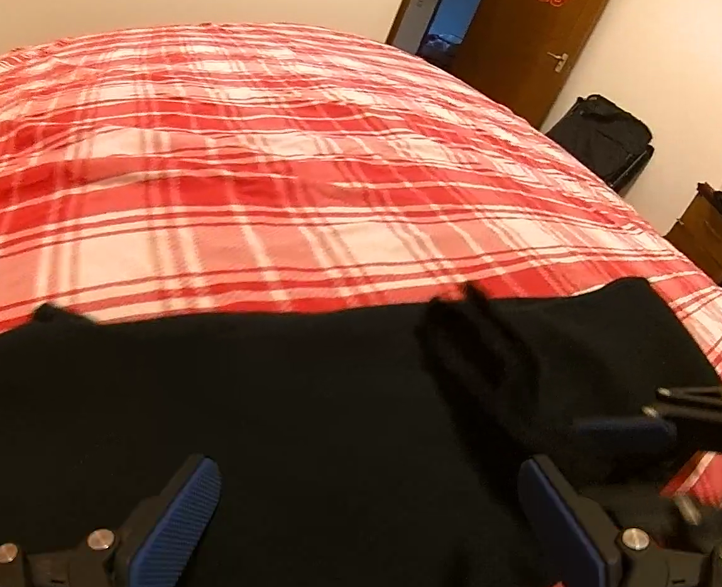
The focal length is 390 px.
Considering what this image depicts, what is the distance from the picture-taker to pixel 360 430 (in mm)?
134

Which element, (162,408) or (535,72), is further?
(535,72)

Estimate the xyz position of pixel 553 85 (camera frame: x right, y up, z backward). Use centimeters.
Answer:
(116.2, 134.5, -193.0)

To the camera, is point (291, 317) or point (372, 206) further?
point (372, 206)

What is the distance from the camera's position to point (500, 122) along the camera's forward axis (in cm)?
68.4

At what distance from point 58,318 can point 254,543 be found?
116mm

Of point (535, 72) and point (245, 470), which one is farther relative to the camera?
point (535, 72)

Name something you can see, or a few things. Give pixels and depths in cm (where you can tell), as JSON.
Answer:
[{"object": "black suitcase", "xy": [604, 137], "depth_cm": 167.8}, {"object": "open brown door", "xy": [541, 17]}, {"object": "wooden dresser", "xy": [717, 237]}]

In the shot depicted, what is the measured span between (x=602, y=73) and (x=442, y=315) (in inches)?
96.41

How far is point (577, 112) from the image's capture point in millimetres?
1823

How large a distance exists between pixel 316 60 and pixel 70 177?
0.582 metres

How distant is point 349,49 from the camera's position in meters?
0.847

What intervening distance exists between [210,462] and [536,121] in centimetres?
260.1

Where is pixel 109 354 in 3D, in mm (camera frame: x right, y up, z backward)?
(-94, -19, -120)

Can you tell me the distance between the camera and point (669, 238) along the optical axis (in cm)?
116.8

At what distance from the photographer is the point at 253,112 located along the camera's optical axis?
35.3 centimetres

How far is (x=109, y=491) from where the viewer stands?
0.090 meters

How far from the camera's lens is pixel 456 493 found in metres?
0.126
